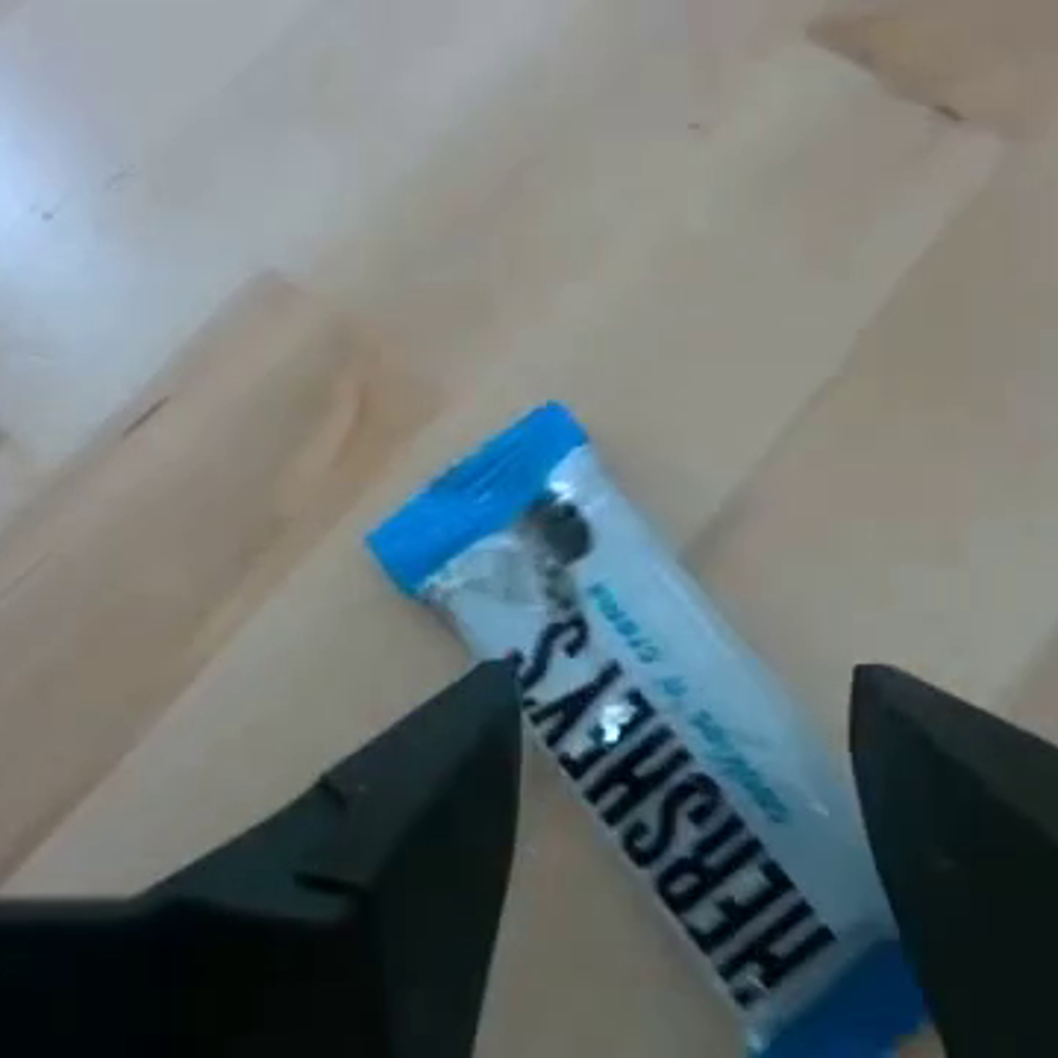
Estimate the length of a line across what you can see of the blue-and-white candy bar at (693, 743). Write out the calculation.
Actual size ~ 2.9 cm
Opposite edges: (595, 818), (773, 683)
Size in pixels = sqrt((773 - 595)**2 + (818 - 683)**2) = 223 px
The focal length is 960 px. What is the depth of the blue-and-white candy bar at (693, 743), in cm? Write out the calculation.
Distance = focal length * actual size / size in pixels = 960 * 2.9 / 223 = 12.5 cm
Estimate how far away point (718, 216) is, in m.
0.157
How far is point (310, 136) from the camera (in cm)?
16.9
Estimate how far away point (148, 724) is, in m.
0.135
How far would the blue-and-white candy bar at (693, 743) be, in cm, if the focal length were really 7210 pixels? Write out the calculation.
Distance = focal length * actual size / size in pixels = 7210 * 2.9 / 223 = 93.8 cm
